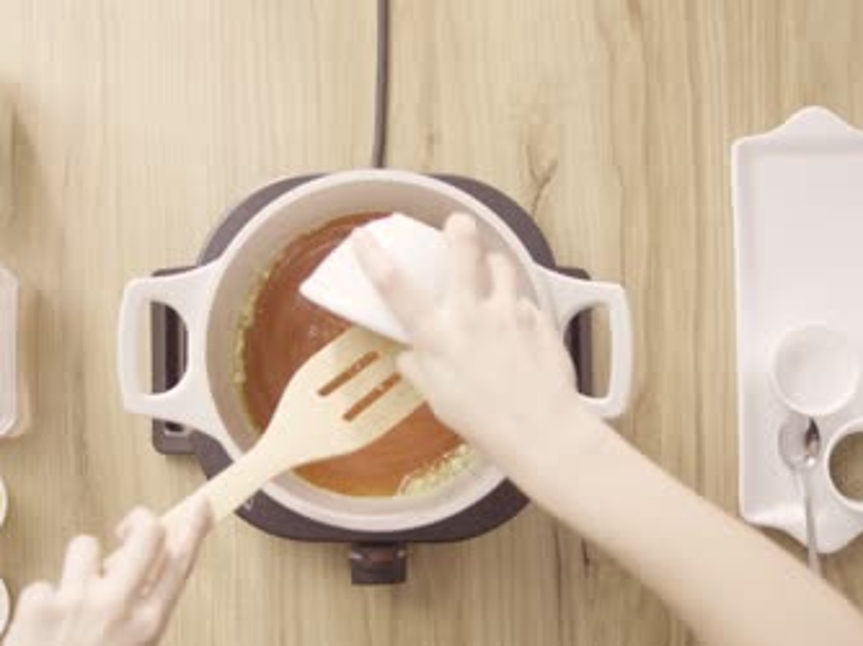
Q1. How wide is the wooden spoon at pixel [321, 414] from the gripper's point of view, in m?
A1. 0.055 m

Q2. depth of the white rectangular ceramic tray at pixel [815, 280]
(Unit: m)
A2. 1.269 m

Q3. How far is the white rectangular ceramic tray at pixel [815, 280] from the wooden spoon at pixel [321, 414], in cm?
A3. 38.3 cm

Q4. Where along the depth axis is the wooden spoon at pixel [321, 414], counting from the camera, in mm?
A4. 1092 mm

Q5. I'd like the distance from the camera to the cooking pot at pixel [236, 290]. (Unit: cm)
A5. 116.9 cm

